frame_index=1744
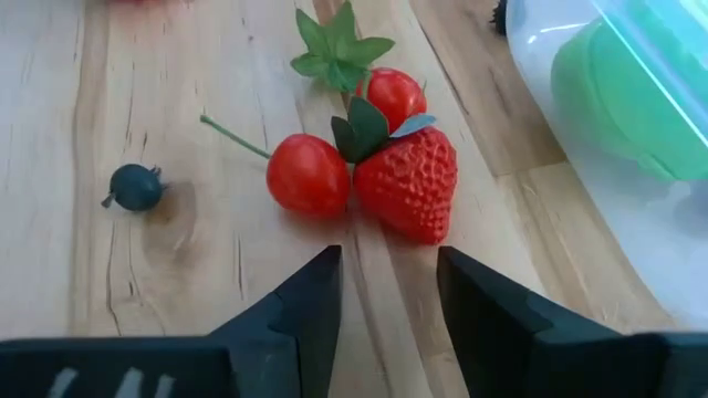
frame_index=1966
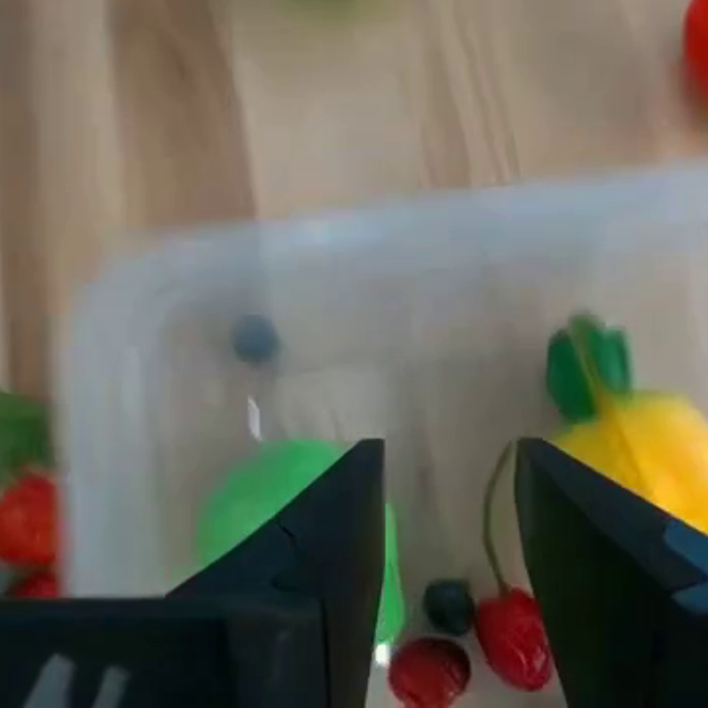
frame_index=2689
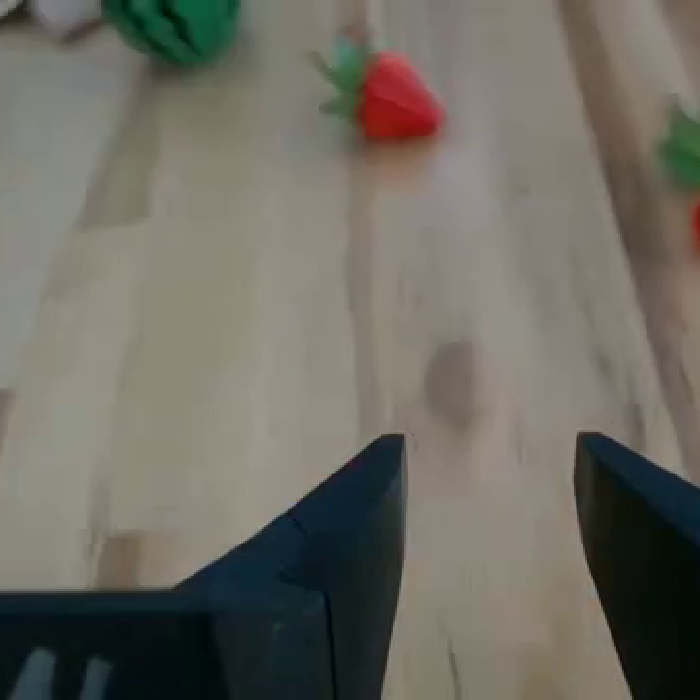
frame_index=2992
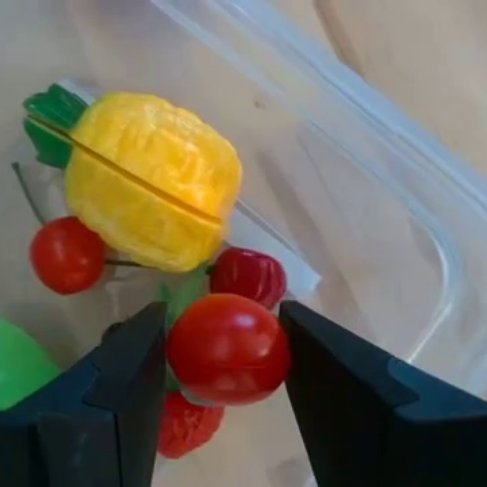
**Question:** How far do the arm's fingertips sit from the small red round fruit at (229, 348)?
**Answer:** About 2.2 cm.

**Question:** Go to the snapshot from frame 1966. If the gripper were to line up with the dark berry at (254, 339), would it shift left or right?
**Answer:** Left, that's it.

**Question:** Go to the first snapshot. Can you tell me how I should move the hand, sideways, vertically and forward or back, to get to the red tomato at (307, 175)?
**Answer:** The move is 2.5 cm left, 2.7 cm up and 0.3 cm forward.

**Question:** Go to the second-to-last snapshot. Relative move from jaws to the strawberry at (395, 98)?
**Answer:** Travel 2.6 cm left, 6.2 cm up and 16.8 cm forward.

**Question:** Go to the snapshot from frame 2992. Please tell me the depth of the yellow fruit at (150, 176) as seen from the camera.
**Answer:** Maybe 12.0 cm.

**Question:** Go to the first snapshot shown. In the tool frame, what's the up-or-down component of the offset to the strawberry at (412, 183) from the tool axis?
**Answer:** You need 2.4 cm up.

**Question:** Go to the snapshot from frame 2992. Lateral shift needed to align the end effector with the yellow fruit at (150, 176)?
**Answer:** Close to 1.9 cm left.

